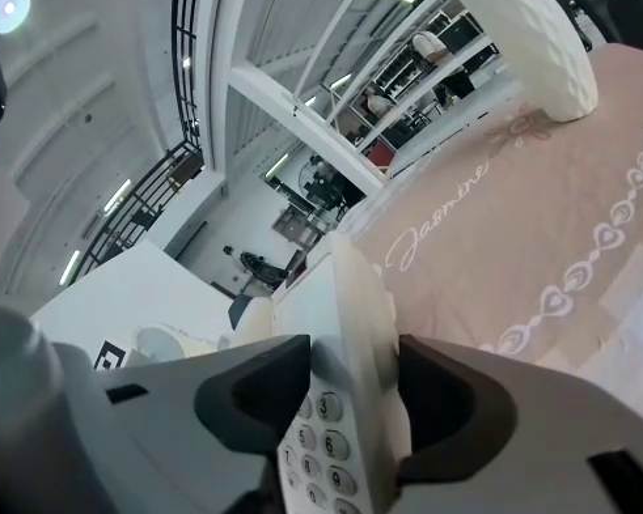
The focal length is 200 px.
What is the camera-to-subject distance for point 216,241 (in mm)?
4428

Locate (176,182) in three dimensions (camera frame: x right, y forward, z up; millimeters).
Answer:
(-3076, 3570, 1461)

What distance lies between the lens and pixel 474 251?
129 mm

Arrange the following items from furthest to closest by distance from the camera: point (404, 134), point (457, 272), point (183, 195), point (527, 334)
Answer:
1. point (183, 195)
2. point (404, 134)
3. point (457, 272)
4. point (527, 334)

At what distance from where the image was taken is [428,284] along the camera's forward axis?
158 millimetres

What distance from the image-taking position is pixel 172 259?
200.6 centimetres

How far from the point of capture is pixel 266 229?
4.88 meters

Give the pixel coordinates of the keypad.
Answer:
[316, 450]

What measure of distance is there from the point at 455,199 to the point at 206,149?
3922 mm

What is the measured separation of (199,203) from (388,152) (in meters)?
3.49

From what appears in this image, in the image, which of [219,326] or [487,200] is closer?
[487,200]

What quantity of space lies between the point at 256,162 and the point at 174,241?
271.9 cm

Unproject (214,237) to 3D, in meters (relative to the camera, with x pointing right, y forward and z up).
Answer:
(-2.504, 4.409, 0.419)

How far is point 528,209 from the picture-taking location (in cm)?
9.6

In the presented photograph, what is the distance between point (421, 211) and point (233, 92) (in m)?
2.81

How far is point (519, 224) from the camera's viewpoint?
100 mm

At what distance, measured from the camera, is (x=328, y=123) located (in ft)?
5.67

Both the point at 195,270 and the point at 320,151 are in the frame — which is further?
the point at 195,270
